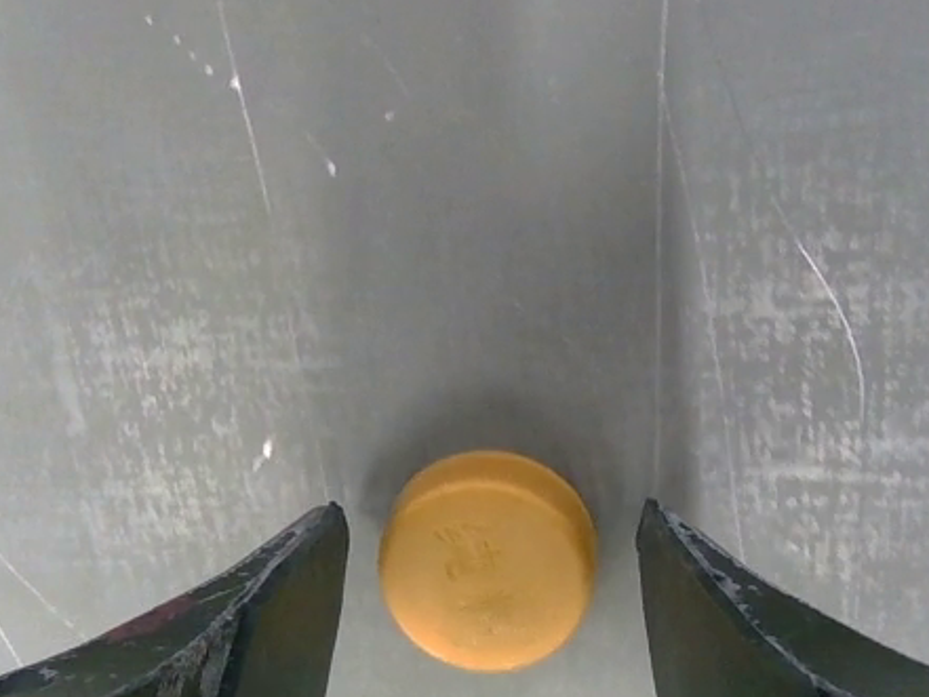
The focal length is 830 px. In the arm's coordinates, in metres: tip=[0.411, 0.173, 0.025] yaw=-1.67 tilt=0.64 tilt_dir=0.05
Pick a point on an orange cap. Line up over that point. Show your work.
Orange cap: at (487, 540)
Going straight down, the gripper lands at: (493, 523)
Error right in the picture ≈ -0.001 m
Error up in the picture ≈ -0.002 m
Picture right, in the arm's axes = (cos(yaw), sin(yaw)) = (cos(-1.67), sin(-1.67)) = (-0.099, -0.995)
Picture up, in the arm's axes = (-sin(yaw), cos(yaw)) = (0.995, -0.099)
Move = error right * picture right + error up * picture up = -0.001 * (-0.099, -0.995) + (-0.002) * (0.995, -0.099) = (-0.002, 0.001) m
New position = tip + move = (0.411, 0.173) + (-0.002, 0.001) = (0.409, 0.174) m
Length of the move = sqrt((-0.002)^2 + 0.001^2) = 0.002 m
Already lined up (within 0.02 m)? 0.002 < 0.02, so yes
